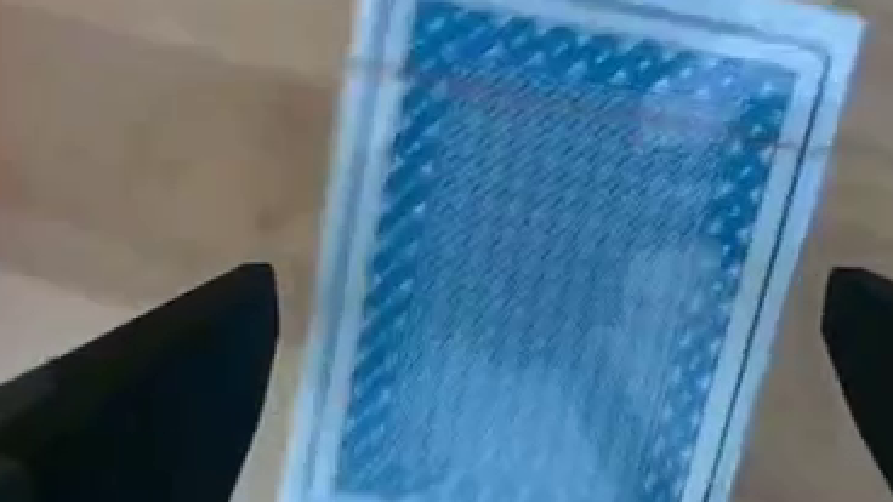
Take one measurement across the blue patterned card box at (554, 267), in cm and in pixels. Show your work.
Actual size ≈ 7.5 cm
Endpoints: (323, 228), (782, 306)
Size in pixels = √((782 - 323)² + (306 - 228)²) = 466 px
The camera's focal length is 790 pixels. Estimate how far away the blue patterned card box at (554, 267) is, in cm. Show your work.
Distance from the camera = focal length · actual size / size in pixels = 790 · 7.5 / 466 = 12.7 cm
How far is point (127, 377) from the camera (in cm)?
7.0
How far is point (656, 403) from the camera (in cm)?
13.0
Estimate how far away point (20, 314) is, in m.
0.13
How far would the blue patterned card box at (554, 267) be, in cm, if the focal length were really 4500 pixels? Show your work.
Distance from the camera = focal length · actual size / size in pixels = 4500 · 7.5 / 466 = 72.4 cm
